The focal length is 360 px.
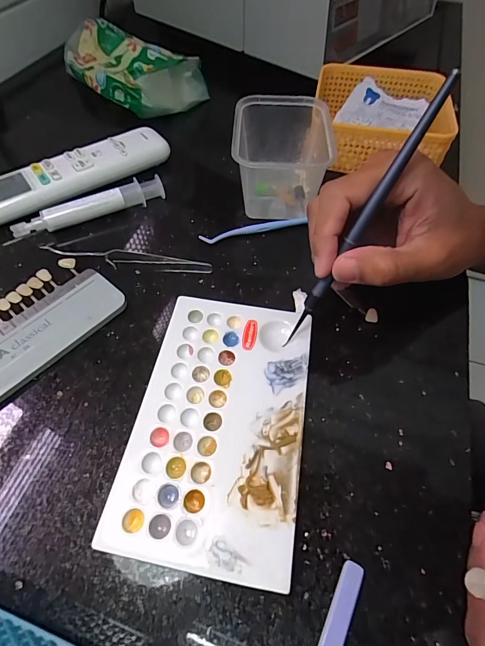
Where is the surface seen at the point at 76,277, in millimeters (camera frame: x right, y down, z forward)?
(-124, -34, 268)

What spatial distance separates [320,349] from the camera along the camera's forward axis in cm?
23.9

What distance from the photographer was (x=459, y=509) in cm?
18.8

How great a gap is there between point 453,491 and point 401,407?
0.162ft

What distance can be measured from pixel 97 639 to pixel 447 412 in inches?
8.49

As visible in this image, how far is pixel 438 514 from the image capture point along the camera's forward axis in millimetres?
187

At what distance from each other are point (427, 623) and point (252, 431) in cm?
11.5

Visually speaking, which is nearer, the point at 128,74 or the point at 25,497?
the point at 25,497

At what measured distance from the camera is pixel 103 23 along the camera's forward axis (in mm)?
468

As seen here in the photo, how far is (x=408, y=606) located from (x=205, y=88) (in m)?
0.556

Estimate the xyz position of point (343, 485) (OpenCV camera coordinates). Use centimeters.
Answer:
(5.5, 8.8, 19.4)

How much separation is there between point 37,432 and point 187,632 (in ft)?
0.427

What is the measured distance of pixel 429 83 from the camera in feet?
1.271

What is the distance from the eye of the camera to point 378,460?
0.662 ft

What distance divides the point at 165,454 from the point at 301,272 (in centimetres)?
16.5

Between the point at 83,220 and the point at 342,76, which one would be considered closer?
the point at 83,220

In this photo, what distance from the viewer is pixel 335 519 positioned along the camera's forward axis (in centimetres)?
18.5

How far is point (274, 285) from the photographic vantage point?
27.2cm

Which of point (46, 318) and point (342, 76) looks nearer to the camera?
point (46, 318)

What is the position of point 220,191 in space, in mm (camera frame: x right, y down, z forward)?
(-21, -123, 335)

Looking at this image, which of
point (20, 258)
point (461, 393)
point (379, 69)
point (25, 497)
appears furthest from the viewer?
point (379, 69)

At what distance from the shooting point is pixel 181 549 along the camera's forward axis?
16.7 centimetres

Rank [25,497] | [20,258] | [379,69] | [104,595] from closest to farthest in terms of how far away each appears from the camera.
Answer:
[104,595] < [25,497] < [20,258] < [379,69]
